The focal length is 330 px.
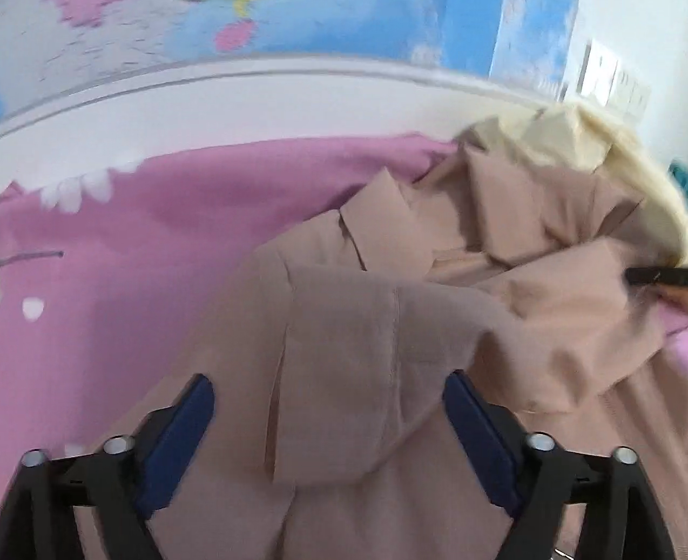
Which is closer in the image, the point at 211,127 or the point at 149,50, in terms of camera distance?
the point at 149,50

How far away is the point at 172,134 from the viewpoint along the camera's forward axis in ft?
0.882

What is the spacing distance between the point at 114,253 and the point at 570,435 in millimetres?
421

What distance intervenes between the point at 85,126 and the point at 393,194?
0.996 ft

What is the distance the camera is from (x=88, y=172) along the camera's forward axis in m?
0.253

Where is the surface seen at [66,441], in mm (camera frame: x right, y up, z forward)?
(-178, -104, 140)

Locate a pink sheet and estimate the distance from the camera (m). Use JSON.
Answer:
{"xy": [113, 262], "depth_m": 0.267}

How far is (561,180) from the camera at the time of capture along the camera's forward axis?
0.278 meters

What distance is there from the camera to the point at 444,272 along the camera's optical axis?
274 mm

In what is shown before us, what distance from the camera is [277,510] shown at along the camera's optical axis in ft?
0.467

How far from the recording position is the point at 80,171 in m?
0.250

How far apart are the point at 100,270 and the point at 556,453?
0.350 metres

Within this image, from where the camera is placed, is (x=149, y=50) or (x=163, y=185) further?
(x=163, y=185)

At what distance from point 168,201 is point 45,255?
168mm

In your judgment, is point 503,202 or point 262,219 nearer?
point 503,202

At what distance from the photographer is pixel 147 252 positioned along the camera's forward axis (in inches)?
11.07

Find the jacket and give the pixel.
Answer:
(382, 350)

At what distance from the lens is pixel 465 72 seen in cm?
30.0

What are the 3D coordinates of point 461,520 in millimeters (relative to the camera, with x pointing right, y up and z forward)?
(67, -131, 140)
